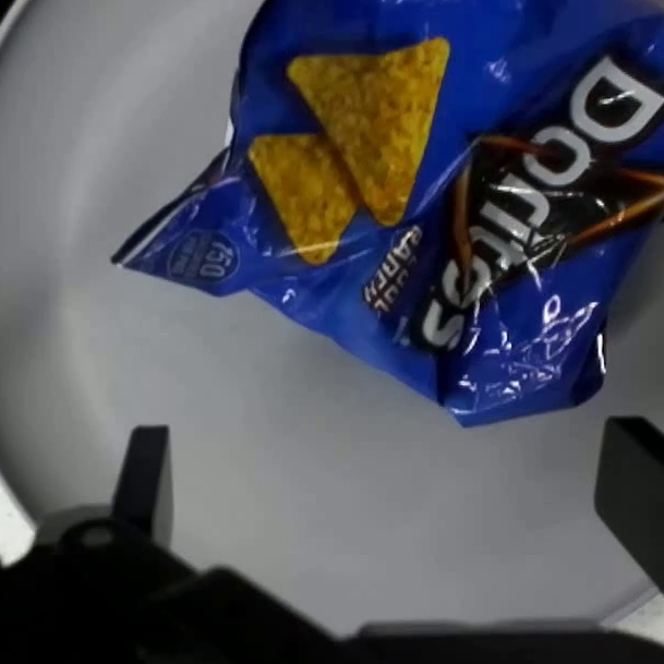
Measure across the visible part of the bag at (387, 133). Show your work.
Physical span: about 11.4 cm
Edge pixels: (242, 48), (624, 273)
Span in pixels = sqrt((624 - 242)^2 + (273 - 48)^2) = 443 px
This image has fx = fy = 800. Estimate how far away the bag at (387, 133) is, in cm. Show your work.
Depth = focal length * physical span / span in pixels = 800 * 11.4 / 443 = 20.6 cm
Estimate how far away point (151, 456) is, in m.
0.143
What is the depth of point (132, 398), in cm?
26.5
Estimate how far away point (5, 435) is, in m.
0.260
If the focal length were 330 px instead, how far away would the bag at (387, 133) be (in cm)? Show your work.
Depth = focal length * physical span / span in pixels = 330 * 11.4 / 443 = 8.5 cm
